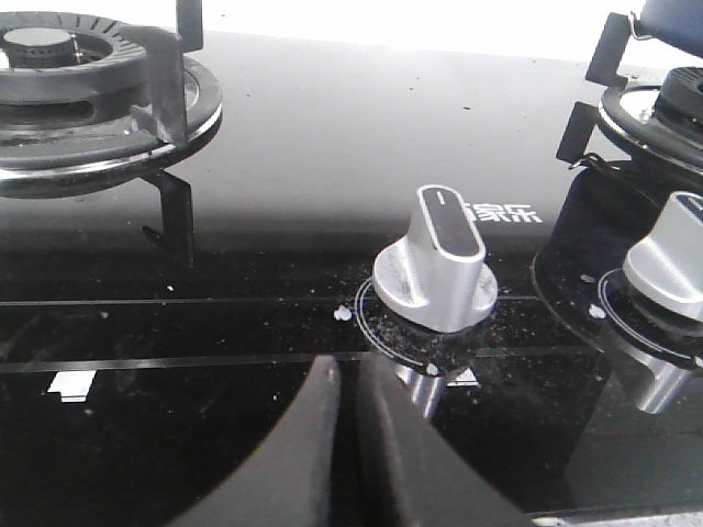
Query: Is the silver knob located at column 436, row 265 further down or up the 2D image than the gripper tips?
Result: up
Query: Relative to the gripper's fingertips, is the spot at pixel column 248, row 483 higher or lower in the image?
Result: lower
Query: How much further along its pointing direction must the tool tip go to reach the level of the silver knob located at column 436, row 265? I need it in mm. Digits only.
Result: 54
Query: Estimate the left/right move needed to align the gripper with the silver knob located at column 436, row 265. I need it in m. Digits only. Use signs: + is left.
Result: -0.027
